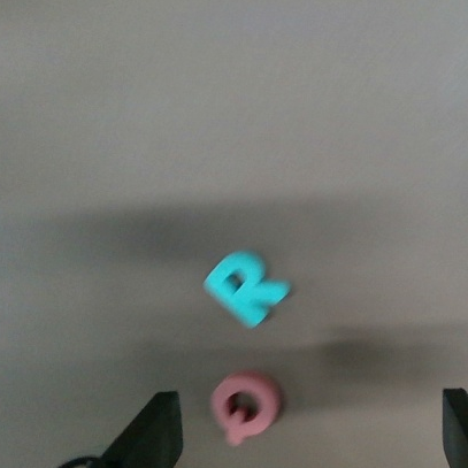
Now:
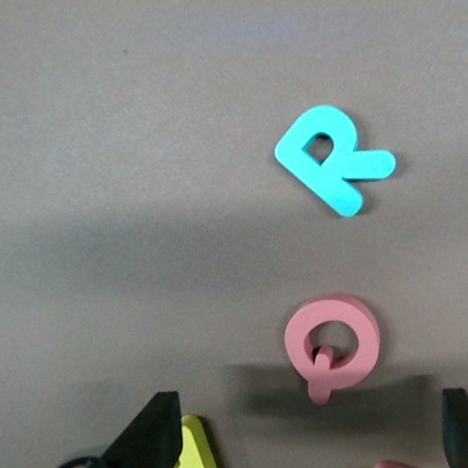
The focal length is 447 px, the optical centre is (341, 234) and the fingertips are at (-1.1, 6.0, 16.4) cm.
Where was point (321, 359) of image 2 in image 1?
[236, 415]
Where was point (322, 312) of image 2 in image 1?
[237, 384]
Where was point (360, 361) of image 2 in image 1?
[263, 417]
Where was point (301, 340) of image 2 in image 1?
[222, 403]
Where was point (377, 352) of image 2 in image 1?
[273, 413]
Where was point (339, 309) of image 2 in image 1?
[249, 383]
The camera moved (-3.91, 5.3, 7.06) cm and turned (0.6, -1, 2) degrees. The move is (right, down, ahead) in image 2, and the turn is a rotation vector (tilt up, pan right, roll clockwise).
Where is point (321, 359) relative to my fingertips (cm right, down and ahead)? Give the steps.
In image 1: (236, 415)
Lens distortion: small
Corrected for the turn = (236, 415) rotated by (-0.6, 1, -2) degrees = (250, 423)
Parallax in x = 250 − 321 = -71 px
Pixels from centre = 250 − 341 = -91 px
Depth = (focal length × move right − pixels from centre × move ahead) / parallax = (447 × (-3.91) − (-91) × 7.06) / (-71) = (-1747.77 − (-642.46)) / (-71) = -1105.31 / (-71) = 15.6 cm
Right of the camera = (x − centre x) × depth / focal length = (321 − 341) × 15.6 / 447 = -0.7 cm
Down from the camera = (y − centre y) × depth / focal length = (359 − 234) × 15.6 / 447 = 4.4 cm
From the fingertips = (right, down, depth) − fingertips = (-0.7, 4.4, 15.6) − (-1.1, 6.0, 16.4) = (0.4, -1.6, -0.8) cm
Between the fingers? maybe
